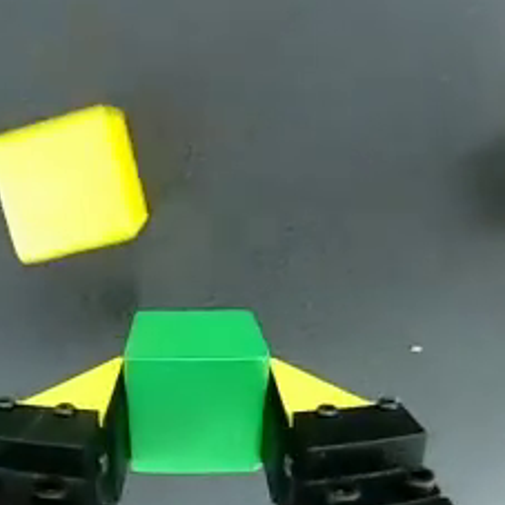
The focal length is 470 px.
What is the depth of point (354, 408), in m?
0.077
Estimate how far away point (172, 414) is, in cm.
9.5
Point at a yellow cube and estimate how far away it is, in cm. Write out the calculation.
Position in the image: (67, 181)
Opposite edges: (52, 119), (86, 252)
Size in the image = sqrt((86 - 52)**2 + (252 - 119)**2) = 137 px
Actual size ~ 3.2 cm
Distance from the camera = focal length * actual size / size in the image = 470 * 3.2 / 137 = 11.0 cm
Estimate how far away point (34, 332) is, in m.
0.140
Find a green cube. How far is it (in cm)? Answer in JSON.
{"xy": [194, 368], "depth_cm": 9.6}
